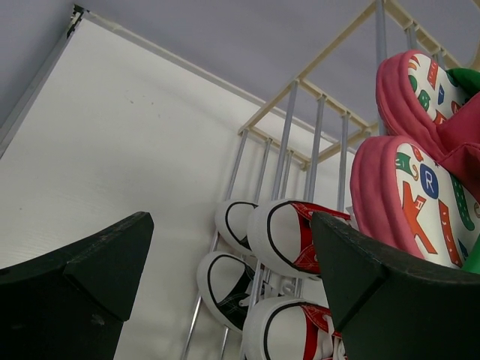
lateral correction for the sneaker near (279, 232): right
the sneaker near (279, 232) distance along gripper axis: 71 millimeters
